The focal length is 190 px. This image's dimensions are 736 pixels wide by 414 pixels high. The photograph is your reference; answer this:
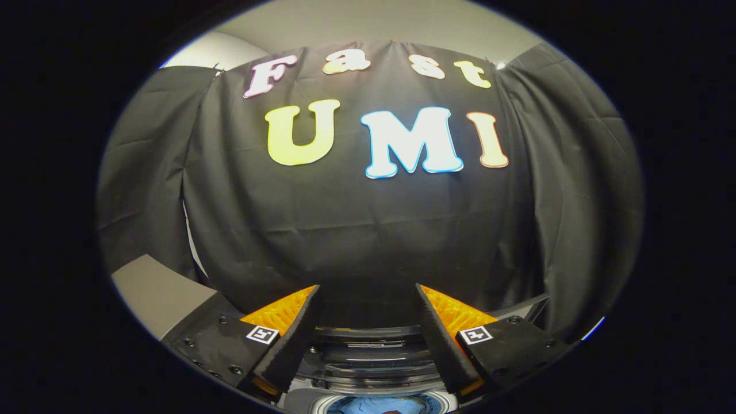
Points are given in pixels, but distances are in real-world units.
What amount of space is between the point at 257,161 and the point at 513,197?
1106 mm

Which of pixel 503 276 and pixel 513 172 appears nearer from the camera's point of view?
pixel 513 172

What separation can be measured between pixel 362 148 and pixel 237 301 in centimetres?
104.1

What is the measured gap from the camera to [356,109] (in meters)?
0.637

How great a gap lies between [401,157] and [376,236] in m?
0.332

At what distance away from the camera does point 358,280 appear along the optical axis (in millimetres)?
700

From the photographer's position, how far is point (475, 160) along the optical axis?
629mm

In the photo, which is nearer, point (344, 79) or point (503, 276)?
point (344, 79)

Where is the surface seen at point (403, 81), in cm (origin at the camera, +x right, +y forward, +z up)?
(12.7, 59.3, 64.6)

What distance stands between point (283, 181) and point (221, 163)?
1.161ft

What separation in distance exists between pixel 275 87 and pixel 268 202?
2.135ft

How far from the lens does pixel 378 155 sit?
0.646 meters

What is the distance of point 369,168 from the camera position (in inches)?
25.88

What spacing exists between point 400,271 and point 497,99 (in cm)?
106.0

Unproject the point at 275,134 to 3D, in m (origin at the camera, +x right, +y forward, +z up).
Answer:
(-0.413, 0.642, 0.386)

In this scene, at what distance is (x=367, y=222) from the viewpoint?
674mm

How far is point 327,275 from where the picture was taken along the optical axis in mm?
700

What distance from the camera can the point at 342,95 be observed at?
631mm

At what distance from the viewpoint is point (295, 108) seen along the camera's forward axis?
24.96 inches

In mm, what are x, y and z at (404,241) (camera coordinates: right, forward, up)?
(111, 668, -110)
